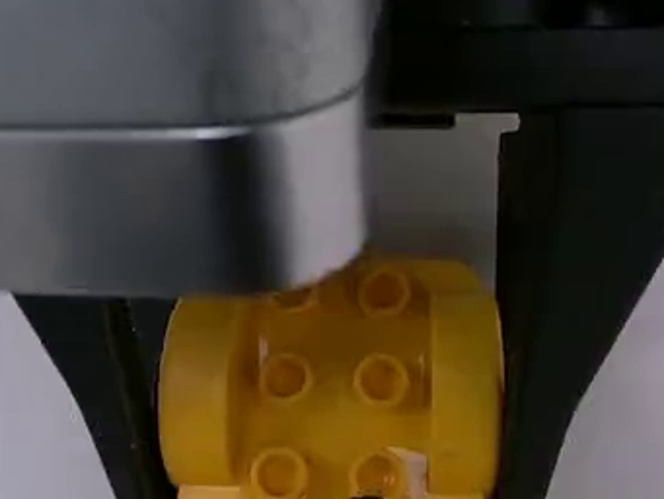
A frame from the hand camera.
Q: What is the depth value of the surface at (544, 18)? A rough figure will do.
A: roughly 84 mm
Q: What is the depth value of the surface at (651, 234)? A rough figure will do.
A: roughly 92 mm
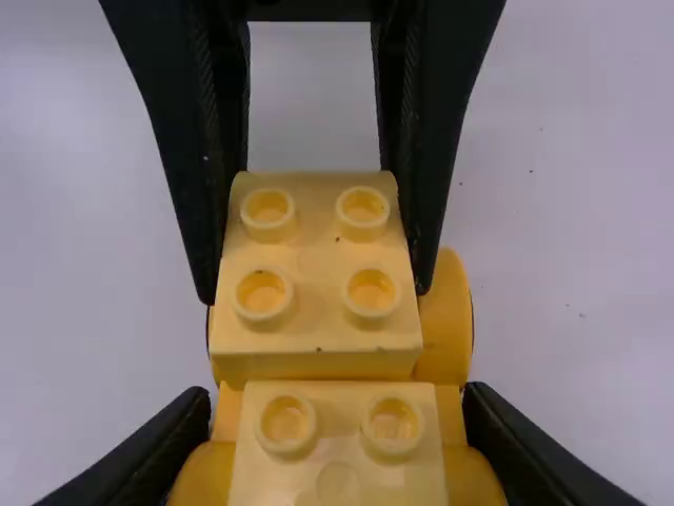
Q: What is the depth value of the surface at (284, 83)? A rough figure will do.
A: roughly 191 mm
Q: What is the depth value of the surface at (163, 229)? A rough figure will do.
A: roughly 141 mm
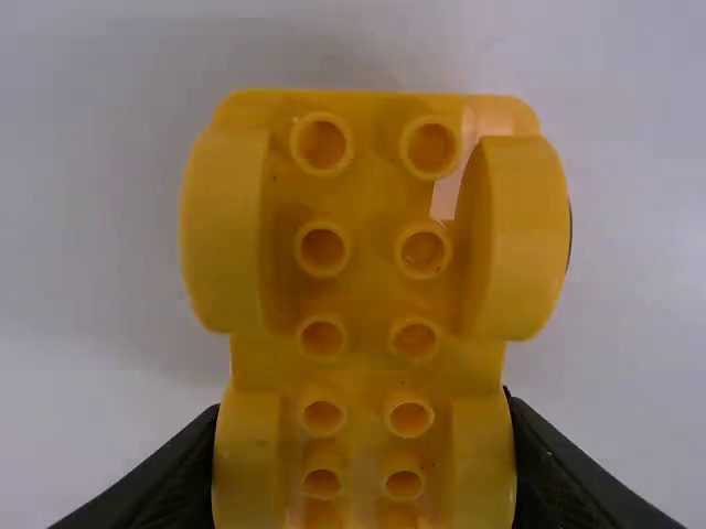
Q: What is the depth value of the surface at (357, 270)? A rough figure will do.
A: roughly 74 mm
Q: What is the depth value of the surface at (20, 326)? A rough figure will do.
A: roughly 127 mm
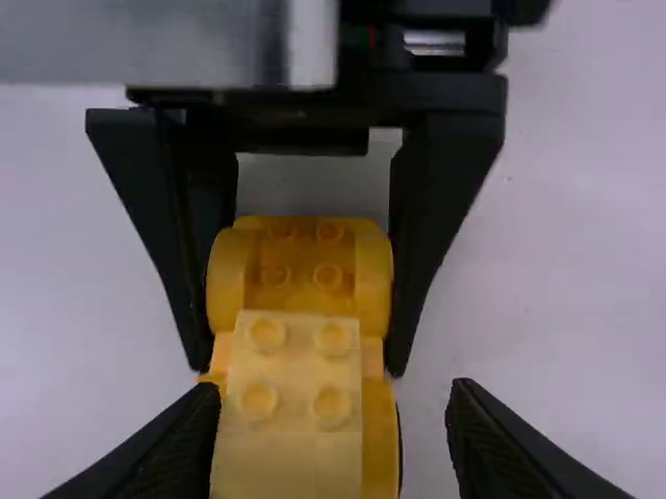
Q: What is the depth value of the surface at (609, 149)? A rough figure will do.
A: roughly 183 mm
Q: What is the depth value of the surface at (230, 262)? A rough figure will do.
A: roughly 116 mm
